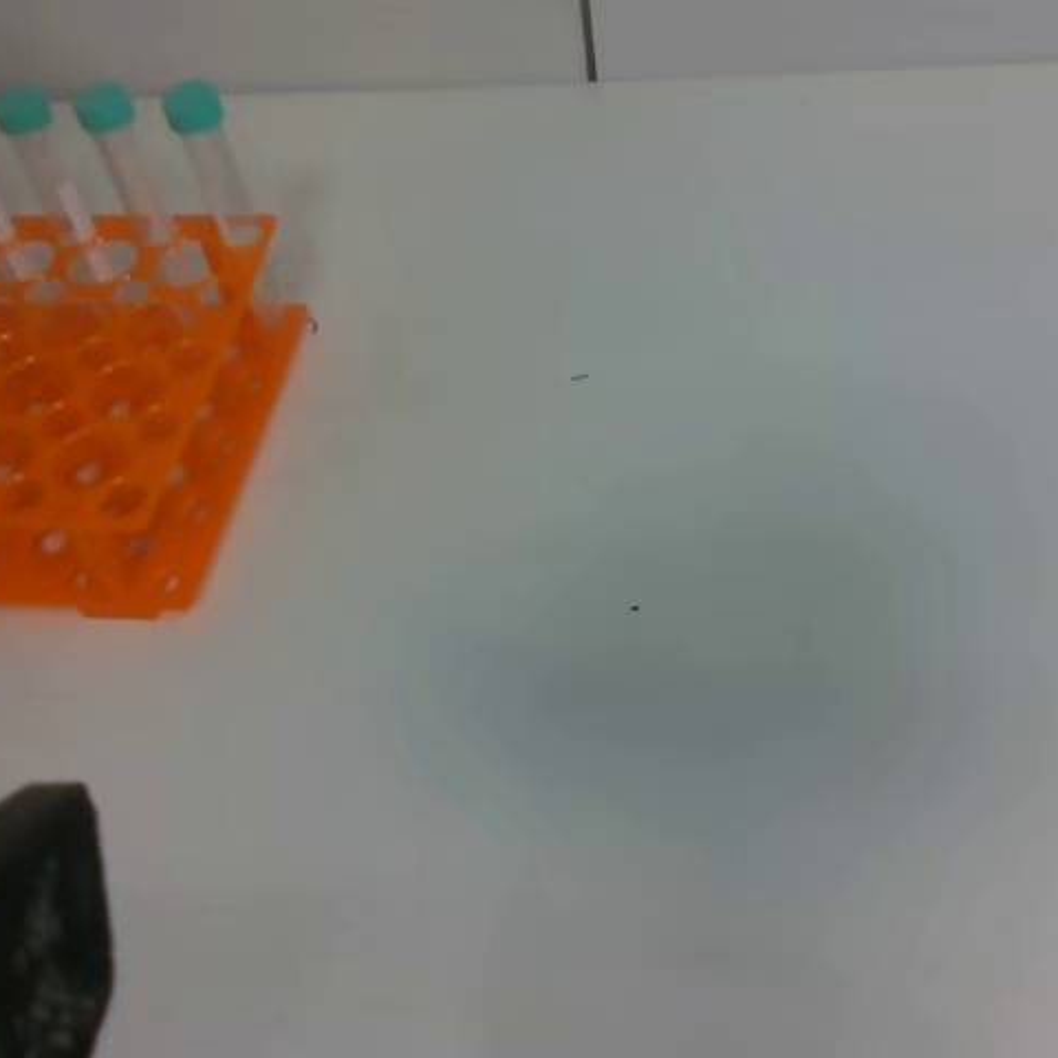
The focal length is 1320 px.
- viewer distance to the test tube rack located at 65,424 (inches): 19
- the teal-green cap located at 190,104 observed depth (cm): 50
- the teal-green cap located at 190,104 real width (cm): 2
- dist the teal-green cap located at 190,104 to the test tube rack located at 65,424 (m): 0.13
